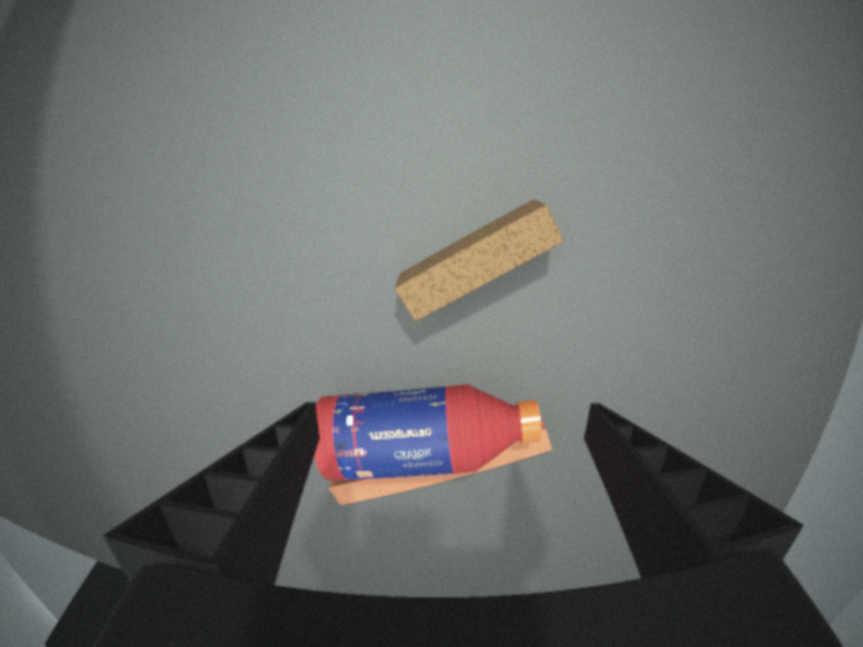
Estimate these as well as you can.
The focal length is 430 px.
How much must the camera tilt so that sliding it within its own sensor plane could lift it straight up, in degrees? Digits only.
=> 68
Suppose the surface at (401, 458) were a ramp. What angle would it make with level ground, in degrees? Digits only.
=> 4
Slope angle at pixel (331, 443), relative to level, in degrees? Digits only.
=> 29
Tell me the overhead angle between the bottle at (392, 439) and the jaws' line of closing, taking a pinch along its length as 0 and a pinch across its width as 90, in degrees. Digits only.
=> 8
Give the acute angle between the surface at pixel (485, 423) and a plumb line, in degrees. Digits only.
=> 41
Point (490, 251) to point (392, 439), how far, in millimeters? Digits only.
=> 133
